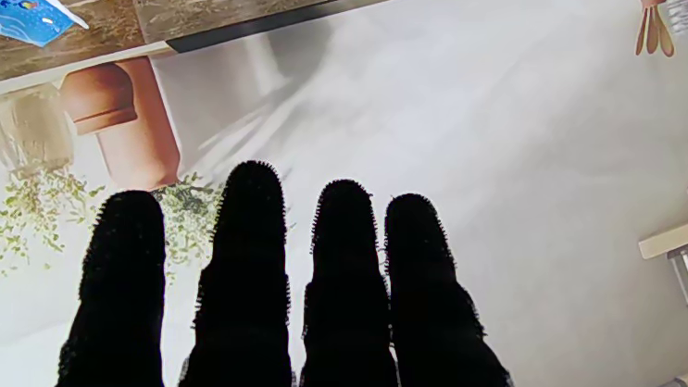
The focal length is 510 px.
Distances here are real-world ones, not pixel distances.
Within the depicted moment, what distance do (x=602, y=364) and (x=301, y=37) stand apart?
0.628 meters

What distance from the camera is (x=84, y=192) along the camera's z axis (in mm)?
602

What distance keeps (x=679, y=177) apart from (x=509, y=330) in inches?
13.64

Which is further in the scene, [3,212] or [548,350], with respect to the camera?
[548,350]

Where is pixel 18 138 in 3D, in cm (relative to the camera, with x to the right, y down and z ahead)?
(-37.2, -6.4, 57.9)

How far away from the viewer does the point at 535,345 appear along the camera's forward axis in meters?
0.728

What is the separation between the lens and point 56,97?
58.0cm

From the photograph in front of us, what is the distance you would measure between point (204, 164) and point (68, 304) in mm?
223

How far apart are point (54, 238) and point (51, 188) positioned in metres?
0.058

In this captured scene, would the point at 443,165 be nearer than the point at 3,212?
No

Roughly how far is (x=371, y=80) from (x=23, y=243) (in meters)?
0.461

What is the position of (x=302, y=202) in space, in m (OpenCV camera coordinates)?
(-0.054, 0.010, 0.661)

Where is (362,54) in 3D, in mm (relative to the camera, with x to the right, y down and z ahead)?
(25, -186, 658)

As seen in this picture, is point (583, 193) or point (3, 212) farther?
point (583, 193)

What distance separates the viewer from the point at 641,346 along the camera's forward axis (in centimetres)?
75.5

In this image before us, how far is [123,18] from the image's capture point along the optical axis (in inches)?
16.20

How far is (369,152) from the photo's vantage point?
67.3 centimetres

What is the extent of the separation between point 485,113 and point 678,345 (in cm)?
45.8

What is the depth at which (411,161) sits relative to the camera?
0.683 meters

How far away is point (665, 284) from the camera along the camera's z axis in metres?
0.754

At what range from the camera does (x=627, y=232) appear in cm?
74.0
